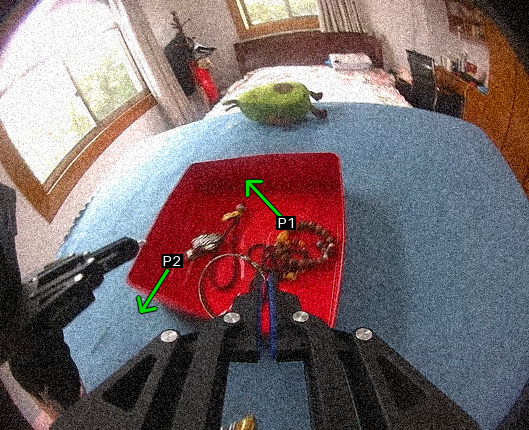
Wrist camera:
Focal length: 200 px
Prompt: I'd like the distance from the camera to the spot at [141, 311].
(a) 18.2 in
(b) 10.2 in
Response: b

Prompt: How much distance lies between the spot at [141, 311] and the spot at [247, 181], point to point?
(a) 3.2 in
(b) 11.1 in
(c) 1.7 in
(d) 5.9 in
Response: b

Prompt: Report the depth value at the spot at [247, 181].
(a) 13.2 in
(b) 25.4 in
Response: a

